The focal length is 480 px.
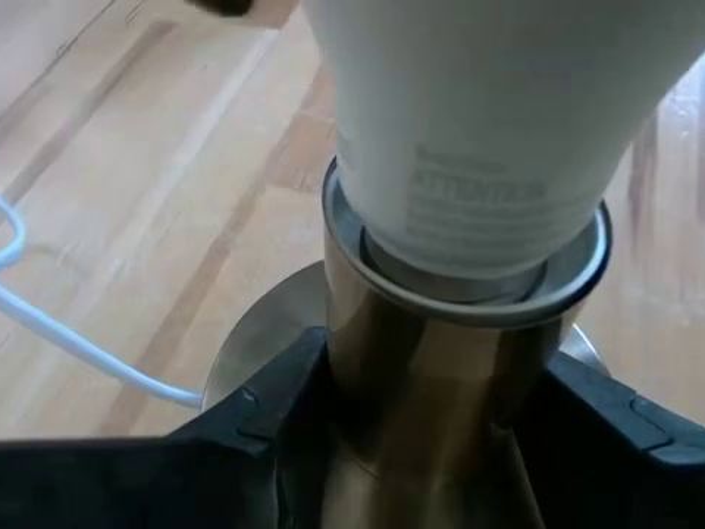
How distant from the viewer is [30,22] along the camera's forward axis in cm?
31.9

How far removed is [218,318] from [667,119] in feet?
0.697

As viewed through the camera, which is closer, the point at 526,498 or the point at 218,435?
the point at 218,435

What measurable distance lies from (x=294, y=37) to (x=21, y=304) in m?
0.196

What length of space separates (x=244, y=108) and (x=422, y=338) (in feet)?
0.699

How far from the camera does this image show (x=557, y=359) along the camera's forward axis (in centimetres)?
8.5

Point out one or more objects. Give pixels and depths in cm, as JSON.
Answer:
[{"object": "socket", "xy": [436, 353], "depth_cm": 6.8}]

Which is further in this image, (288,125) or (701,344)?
(288,125)

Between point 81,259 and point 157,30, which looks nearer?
point 81,259

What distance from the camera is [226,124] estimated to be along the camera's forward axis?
24.3 cm

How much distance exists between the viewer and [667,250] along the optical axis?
175 millimetres

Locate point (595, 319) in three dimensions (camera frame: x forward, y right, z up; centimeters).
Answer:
(16.6, 8.6, -2.0)

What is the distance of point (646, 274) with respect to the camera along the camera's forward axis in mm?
172

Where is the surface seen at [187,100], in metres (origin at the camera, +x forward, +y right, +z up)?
(0.257, -0.089, 0.088)

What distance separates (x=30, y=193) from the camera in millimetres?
236

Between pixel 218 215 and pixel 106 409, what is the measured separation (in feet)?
0.293

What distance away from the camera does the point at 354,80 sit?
2.11 inches

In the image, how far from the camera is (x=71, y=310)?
0.197 meters
